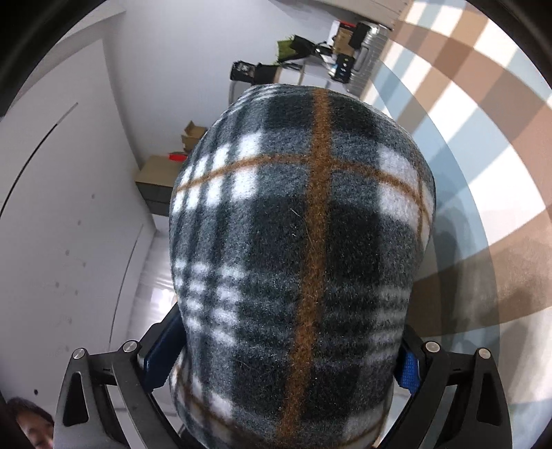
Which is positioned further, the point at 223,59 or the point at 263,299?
the point at 223,59

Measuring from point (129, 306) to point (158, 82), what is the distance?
3059 millimetres

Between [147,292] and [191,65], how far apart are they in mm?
3201

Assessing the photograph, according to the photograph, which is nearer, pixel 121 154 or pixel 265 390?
pixel 265 390

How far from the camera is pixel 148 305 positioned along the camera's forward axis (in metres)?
2.81

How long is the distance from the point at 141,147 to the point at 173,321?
10.127 ft

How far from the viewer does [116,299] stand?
86.43 inches

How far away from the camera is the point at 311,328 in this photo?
53mm

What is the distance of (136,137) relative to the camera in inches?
81.46

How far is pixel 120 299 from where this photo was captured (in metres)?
2.29

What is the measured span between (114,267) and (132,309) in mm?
965

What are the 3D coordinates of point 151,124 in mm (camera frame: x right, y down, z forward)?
(-1560, -1345, 1911)

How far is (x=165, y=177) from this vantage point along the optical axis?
226.8cm

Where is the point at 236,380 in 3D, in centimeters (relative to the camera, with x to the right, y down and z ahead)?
(-1.5, 4.7, 5.8)

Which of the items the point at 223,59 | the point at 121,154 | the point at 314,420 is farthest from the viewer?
the point at 121,154

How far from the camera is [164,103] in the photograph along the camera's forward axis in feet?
5.51

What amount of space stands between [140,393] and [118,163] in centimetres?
273.9

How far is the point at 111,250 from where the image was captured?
2.02 meters

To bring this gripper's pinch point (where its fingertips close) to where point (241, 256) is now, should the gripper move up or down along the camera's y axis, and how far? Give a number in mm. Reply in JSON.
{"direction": "up", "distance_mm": 32}

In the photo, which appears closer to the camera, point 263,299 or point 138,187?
point 263,299

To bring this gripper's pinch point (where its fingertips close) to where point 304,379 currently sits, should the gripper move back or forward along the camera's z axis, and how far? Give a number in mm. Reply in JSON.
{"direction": "back", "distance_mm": 74}

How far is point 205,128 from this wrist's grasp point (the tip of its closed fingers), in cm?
238.3

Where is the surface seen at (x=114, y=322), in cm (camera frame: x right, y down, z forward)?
(-235.0, 116.8, 212.1)

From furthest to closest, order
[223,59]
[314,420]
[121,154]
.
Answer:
[121,154] > [223,59] > [314,420]

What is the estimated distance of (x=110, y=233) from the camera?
196.9cm

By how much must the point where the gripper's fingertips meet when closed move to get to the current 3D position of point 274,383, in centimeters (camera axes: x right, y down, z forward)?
(-0.4, 0.8, -7.4)

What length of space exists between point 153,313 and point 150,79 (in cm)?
320.6
